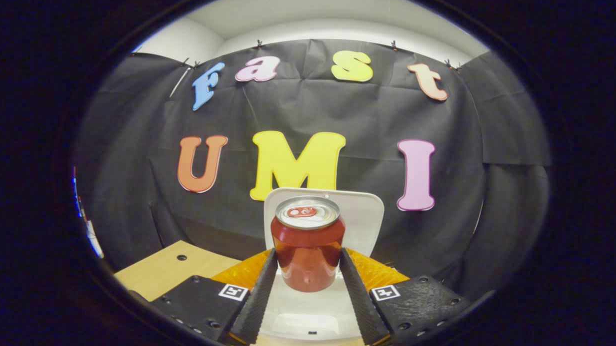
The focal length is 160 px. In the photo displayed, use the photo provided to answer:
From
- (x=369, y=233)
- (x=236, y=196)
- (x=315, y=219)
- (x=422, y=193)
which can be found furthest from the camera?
(x=236, y=196)

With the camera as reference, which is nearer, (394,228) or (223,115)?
(394,228)

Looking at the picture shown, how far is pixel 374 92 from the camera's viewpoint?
55.3cm

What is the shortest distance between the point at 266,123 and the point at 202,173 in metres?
0.383

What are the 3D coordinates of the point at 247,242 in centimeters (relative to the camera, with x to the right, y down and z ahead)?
(-26.4, 33.4, 59.3)

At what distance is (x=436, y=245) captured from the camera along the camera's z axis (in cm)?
48.1

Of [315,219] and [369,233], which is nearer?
[315,219]

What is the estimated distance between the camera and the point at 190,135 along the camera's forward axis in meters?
0.625

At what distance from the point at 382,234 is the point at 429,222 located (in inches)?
9.00

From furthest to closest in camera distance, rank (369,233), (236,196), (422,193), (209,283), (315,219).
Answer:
(236,196), (422,193), (369,233), (315,219), (209,283)

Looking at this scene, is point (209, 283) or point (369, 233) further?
point (369, 233)

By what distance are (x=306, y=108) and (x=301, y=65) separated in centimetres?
30.5

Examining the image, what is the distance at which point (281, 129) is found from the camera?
0.590 m

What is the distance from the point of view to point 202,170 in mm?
610

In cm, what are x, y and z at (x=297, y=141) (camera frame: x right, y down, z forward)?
(-3.8, -13.4, 58.1)

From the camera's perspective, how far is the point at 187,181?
609mm

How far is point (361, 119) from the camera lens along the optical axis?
55.9 cm

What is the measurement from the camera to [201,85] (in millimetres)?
643

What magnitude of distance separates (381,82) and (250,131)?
2.023 feet

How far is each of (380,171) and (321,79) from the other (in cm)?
50.5

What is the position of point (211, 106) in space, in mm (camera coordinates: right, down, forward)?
(-485, -387, 628)

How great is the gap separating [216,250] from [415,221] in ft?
3.018

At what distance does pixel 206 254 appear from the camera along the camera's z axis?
0.584m
